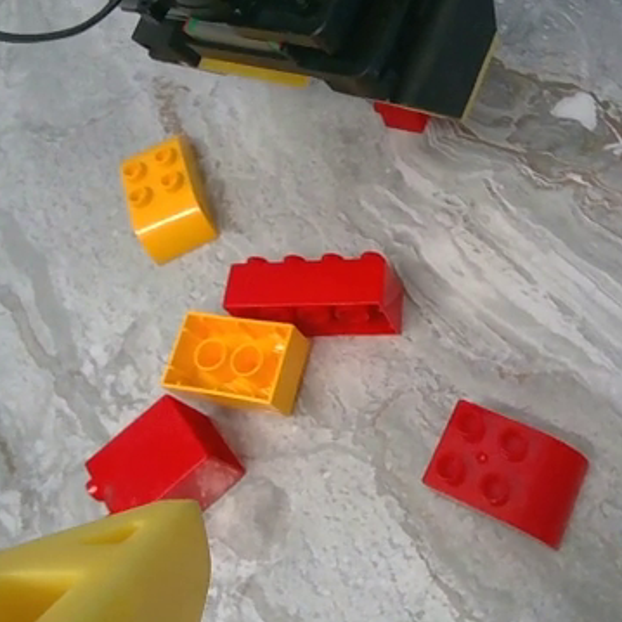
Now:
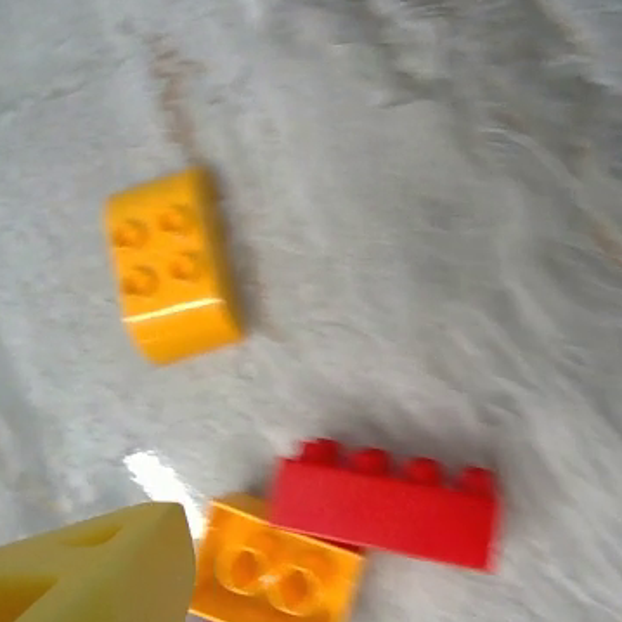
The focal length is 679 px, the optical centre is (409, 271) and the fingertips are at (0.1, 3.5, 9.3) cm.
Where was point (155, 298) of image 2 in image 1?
[151, 207]
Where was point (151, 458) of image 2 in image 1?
[150, 325]
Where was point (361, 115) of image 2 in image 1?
[295, 92]
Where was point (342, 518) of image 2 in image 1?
[274, 294]
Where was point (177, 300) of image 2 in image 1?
[169, 211]
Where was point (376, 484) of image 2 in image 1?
[297, 271]
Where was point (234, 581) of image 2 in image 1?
[202, 361]
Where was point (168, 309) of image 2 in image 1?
[164, 220]
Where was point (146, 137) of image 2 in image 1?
[150, 133]
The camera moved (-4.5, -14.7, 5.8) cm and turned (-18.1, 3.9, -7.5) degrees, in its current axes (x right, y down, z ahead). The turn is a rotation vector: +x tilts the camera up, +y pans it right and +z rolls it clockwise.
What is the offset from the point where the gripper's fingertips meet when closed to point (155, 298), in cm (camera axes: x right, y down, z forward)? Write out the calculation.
Same point in image 1: (151, 207)
Lens distortion: small
With the camera's turn undone = (151, 207) rotated by (18.1, -3.9, 7.5) degrees = (96, -72)
Disparity in y = -72 − 298 = -370 px
Pixels from centre = -72 − 271 = -343 px
Depth = (focal length × move down − pixels from centre × move ahead) ÷ disparity = (679 × (-14.7) − (-343) × 5.8) ÷ (-370) = (-9981.3 − (-1989.4)) ÷ (-370) = -7991.9 ÷ (-370) = 21.6 cm
Right of the camera = (x − centre x) × depth ÷ focal length = (155 − 409) × 21.6 ÷ 679 = -8.1 cm
Down from the camera = (y − centre y) × depth ÷ focal length = (298 − 271) × 21.6 ÷ 679 = 0.9 cm
Offset = (right, down, depth) − fingertips = (-8.1, 0.9, 21.6) − (0.1, 3.5, 9.3) = (-8.2, -2.6, 12.3) cm
Between the fingers? no
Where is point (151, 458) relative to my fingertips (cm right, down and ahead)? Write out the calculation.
Same point in image 1: (150, 325)
Lens distortion: small
With the camera's turn undone = (150, 325) rotated by (18.1, -3.9, 7.5) degrees = (95, 66)
Disparity in y = 66 − 458 = -392 px
Pixels from centre = 66 − 271 = -205 px
Depth = (focal length × move down − pixels from centre × move ahead) ÷ disparity = (679 × (-14.7) − (-205) × 5.8) ÷ (-392) = (-9981.3 − (-1189)) ÷ (-392) = -8792.3 ÷ (-392) = 22.4 cm
Right of the camera = (x − centre x) × depth ÷ focal length = (151 − 409) × 22.4 ÷ 679 = -8.5 cm
Down from the camera = (y − centre y) × depth ÷ focal length = (458 − 271) × 22.4 ÷ 679 = 6.2 cm
Offset = (right, down, depth) − fingertips = (-8.5, 6.2, 22.4) − (0.1, 3.5, 9.3) = (-8.6, 2.7, 13.1) cm
Between the fingers? no
